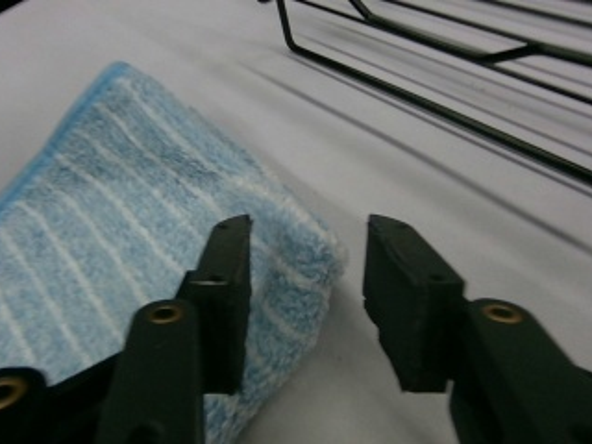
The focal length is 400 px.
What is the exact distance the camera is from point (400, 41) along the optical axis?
22.1cm

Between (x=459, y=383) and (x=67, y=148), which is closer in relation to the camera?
(x=459, y=383)

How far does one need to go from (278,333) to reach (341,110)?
126 mm

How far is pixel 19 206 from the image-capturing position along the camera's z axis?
180 millimetres

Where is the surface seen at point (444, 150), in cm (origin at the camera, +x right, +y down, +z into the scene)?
(6.3, -3.0, 17.3)

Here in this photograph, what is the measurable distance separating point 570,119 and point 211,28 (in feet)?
0.699

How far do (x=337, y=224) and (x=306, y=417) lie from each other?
2.80 inches

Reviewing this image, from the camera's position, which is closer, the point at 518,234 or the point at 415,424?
the point at 415,424

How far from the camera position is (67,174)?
181 millimetres

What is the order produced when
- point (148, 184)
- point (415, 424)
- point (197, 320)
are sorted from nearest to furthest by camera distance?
point (197, 320)
point (415, 424)
point (148, 184)

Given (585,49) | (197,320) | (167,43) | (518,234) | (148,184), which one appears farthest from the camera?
(167,43)

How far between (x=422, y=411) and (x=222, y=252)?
0.263 ft

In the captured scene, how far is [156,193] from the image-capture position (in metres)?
0.170

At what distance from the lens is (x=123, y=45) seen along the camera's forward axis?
277 millimetres

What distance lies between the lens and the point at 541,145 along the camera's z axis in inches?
6.56

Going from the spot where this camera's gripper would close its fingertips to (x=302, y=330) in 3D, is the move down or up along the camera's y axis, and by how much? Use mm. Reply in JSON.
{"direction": "down", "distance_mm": 24}

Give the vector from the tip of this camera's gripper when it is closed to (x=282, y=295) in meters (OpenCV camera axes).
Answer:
(-0.007, 0.015, 0.005)

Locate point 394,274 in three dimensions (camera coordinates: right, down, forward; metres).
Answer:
(0.020, 0.011, 0.082)

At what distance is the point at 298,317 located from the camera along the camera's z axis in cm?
11.3

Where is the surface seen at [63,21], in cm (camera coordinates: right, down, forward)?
(-19.0, -16.4, 31.7)

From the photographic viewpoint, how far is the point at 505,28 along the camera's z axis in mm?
212

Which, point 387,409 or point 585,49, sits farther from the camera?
point 585,49

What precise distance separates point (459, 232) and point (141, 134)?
13.9 cm

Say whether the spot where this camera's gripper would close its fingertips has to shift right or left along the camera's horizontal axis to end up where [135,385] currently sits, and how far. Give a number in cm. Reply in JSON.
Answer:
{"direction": "left", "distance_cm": 2.4}

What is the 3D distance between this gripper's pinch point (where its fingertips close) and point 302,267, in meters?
0.010

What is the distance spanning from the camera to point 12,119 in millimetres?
248

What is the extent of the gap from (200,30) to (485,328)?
267 mm
